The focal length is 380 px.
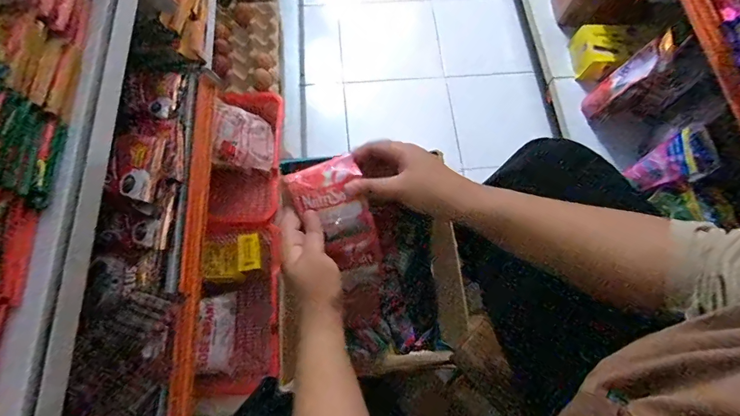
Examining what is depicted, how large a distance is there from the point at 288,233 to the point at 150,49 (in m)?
0.37

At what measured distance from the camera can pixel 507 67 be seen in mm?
1134

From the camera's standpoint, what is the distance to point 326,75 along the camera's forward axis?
130.5 centimetres

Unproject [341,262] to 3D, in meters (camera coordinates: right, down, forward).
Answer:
(-0.032, 0.062, 0.432)

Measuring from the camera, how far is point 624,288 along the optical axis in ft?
1.16

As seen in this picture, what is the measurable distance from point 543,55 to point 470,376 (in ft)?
2.87

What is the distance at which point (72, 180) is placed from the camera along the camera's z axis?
33.8 cm

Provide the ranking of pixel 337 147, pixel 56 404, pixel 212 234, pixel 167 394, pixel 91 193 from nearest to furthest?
pixel 56 404, pixel 91 193, pixel 167 394, pixel 212 234, pixel 337 147

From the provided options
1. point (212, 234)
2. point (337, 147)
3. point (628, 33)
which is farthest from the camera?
point (337, 147)

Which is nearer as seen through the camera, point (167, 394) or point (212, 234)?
point (167, 394)

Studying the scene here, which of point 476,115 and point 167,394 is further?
point 476,115

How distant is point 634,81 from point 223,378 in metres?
1.01

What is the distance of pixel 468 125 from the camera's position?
3.535ft

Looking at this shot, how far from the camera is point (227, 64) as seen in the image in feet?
2.88

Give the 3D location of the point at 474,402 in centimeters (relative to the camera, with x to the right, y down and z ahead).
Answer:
(13.2, 24.6, 48.1)

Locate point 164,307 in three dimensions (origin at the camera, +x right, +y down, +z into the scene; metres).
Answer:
(-0.247, 0.120, 0.458)

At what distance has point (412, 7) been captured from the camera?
1214 millimetres

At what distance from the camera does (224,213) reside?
0.79 meters

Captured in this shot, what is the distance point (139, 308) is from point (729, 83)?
928 millimetres

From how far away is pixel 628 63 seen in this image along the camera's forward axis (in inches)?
32.77

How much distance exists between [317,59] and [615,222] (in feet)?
3.72

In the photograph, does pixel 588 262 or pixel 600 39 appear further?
pixel 600 39

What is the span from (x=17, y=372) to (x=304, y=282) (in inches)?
8.54
